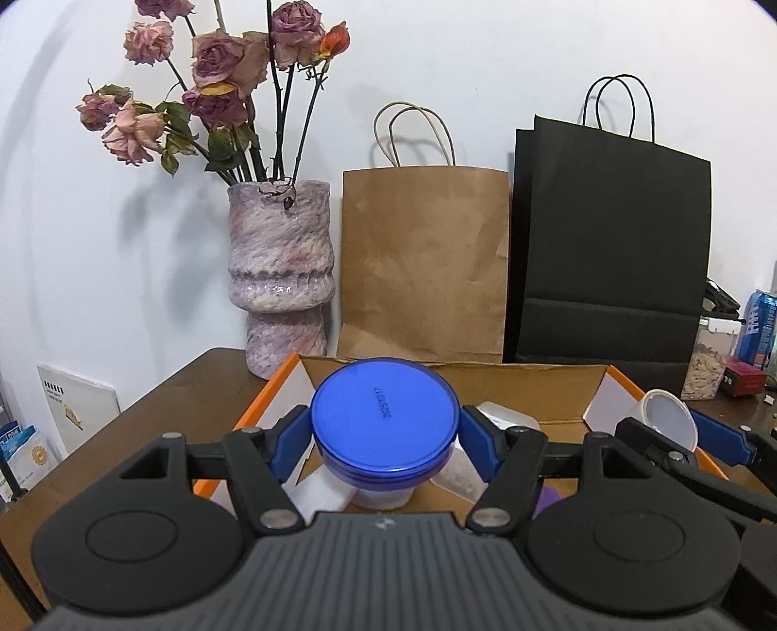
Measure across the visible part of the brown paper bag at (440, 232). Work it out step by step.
True size ~ 20.2 cm
Opposite edges: (342, 229), (508, 235)
Size in pixels = sqrt((508 - 342)**2 + (235 - 229)**2) = 166 px
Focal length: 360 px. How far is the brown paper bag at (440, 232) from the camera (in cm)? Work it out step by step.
Depth = focal length * true size / size in pixels = 360 * 20.2 / 166 = 43.8 cm
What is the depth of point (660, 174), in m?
0.30
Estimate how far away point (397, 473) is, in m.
0.12
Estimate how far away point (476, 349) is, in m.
0.41
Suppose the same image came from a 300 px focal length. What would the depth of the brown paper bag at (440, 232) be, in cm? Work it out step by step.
Depth = focal length * true size / size in pixels = 300 * 20.2 / 166 = 36.5 cm
